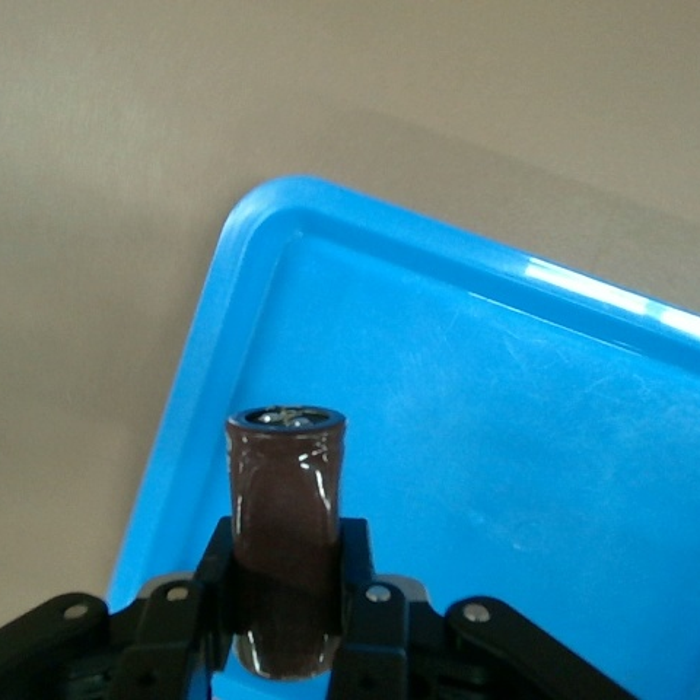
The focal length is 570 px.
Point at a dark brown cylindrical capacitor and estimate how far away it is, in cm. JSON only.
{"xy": [286, 533], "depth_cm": 13.1}
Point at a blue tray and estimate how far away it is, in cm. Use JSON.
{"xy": [295, 209], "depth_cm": 25.4}
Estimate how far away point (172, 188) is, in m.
0.286
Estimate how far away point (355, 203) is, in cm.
24.9
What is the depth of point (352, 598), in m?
0.117
